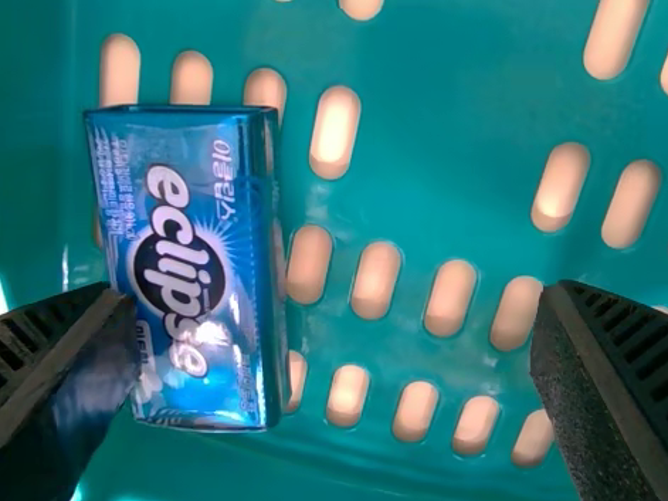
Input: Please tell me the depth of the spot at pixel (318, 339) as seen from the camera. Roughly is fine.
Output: 0.15 m
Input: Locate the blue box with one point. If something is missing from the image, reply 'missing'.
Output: (183, 266)
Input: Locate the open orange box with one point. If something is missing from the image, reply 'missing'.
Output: missing
